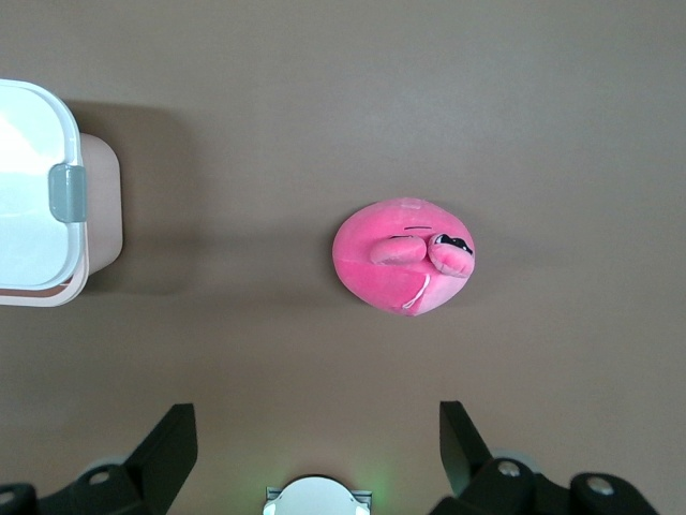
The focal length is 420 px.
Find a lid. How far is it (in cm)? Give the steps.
Pixel: (41, 171)
Endpoints: (42, 88), (42, 289)
Span in the image = 289 − 88 = 201 px
Real span ≈ 22.9 cm
Distance = focal length × real span / span in the image = 420 × 22.9 / 201 = 47.9 cm
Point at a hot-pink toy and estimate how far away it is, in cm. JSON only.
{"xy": [403, 252], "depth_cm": 43.9}
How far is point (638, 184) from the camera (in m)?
0.60
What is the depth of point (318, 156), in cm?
60.5
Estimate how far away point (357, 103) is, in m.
0.59
